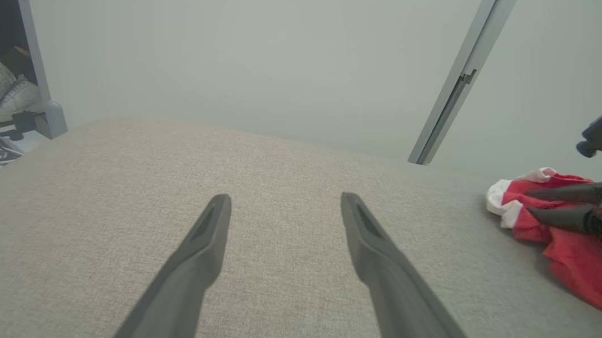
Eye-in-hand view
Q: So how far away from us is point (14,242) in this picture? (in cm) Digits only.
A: 19.5
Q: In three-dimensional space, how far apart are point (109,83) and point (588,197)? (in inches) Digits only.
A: 34.7
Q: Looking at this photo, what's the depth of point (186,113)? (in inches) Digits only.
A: 27.4
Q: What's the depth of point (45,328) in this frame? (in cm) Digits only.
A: 15.1
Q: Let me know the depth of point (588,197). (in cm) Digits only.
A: 27.7
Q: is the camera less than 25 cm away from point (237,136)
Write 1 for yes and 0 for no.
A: 0
